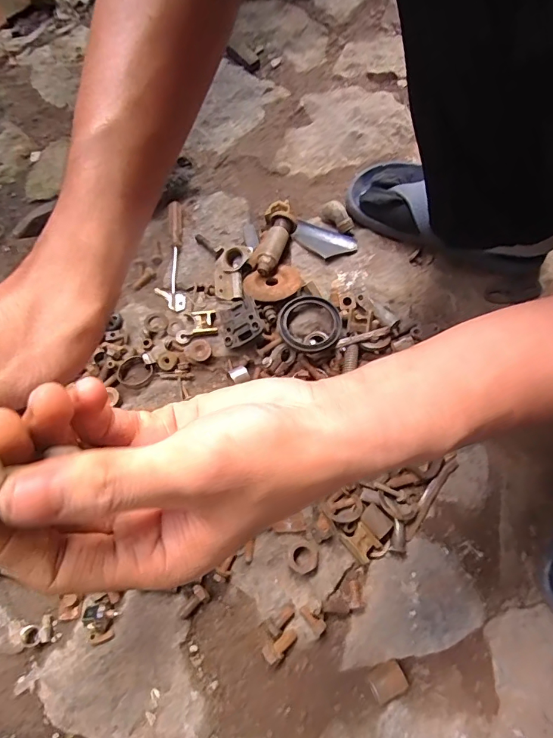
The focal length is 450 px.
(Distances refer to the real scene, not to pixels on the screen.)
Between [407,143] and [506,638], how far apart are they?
0.613 meters

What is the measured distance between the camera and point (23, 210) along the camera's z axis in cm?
59.8

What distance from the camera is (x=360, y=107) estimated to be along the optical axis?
64.4cm

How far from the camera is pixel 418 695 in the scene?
41.2 centimetres

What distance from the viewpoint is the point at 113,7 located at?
0.207 m

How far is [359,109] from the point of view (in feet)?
2.108

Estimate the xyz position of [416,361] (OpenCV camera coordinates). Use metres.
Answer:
(0.069, -0.004, 0.222)

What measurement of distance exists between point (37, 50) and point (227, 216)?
0.436 meters

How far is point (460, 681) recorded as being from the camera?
419 mm

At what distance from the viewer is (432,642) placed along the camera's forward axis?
0.425 m

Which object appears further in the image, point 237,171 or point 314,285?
point 237,171

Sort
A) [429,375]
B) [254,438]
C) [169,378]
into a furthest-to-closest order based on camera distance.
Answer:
[169,378]
[429,375]
[254,438]

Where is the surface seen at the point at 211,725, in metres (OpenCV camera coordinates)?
(-0.059, 0.322, 0.406)

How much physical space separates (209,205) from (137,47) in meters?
0.404

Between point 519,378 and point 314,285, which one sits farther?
point 314,285

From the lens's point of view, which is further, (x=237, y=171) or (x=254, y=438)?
(x=237, y=171)

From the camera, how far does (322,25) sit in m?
0.722

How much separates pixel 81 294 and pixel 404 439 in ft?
0.526

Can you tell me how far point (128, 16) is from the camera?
0.206 metres

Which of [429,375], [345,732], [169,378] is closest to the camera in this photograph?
[429,375]

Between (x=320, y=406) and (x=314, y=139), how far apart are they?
563mm

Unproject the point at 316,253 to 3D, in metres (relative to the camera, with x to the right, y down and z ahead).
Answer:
(0.051, -0.149, 0.579)

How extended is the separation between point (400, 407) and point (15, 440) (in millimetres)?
149
